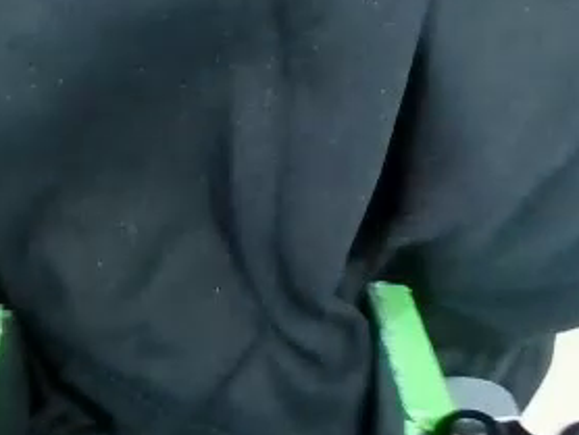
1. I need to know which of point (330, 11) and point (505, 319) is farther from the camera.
Point (505, 319) is more distant.
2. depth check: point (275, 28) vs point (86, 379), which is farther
Point (86, 379) is deeper.
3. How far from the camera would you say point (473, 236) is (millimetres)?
123 mm.
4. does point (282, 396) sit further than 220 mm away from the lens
No
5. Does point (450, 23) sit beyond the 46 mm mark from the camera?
Yes
